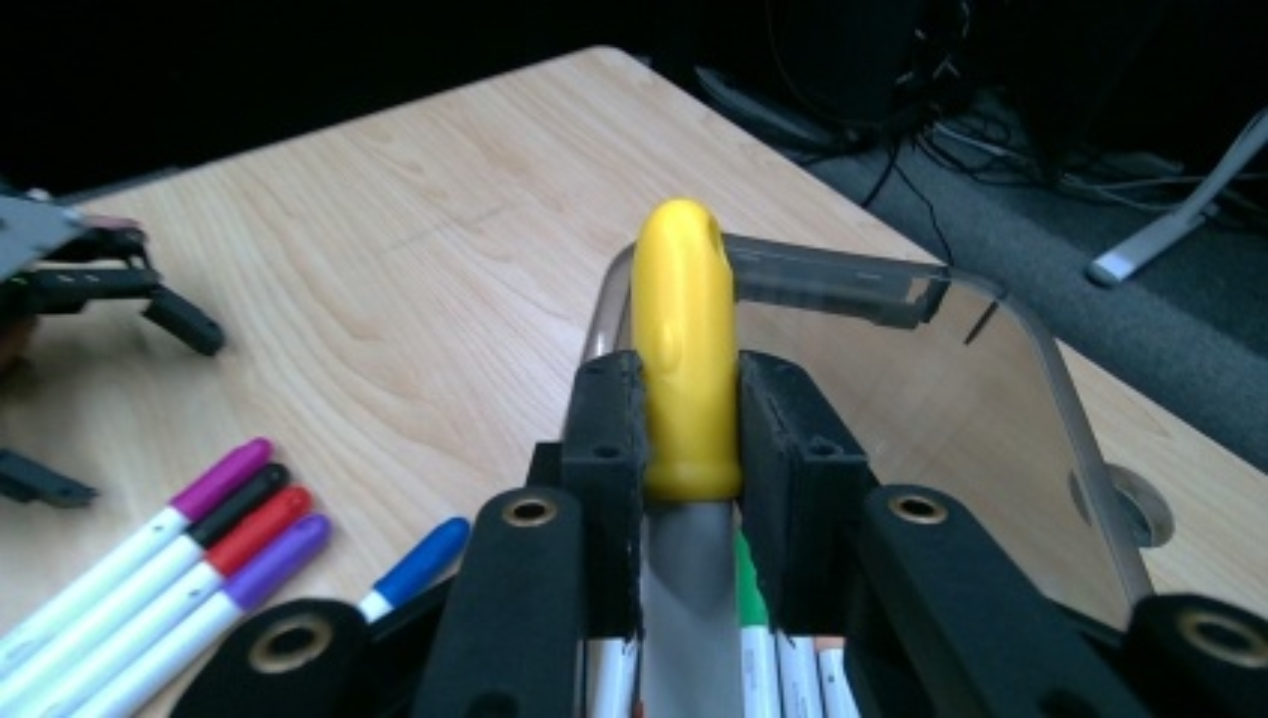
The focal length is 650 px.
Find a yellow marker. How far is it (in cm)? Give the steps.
Pixel: (680, 282)
Edges: (639, 353), (735, 347)
Span in pixels = sqrt((735 - 639)^2 + (353 - 347)^2) = 96 px
Actual span ≈ 1.6 cm
Distance from the camera = focal length * actual span / span in pixels = 650 * 1.6 / 96 = 10.8 cm
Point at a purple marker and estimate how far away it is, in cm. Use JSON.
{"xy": [291, 548], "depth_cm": 27.9}
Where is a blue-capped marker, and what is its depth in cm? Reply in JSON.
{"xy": [441, 545], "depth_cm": 28.6}
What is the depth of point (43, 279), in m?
0.298
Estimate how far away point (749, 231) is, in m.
0.460
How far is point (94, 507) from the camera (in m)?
0.299
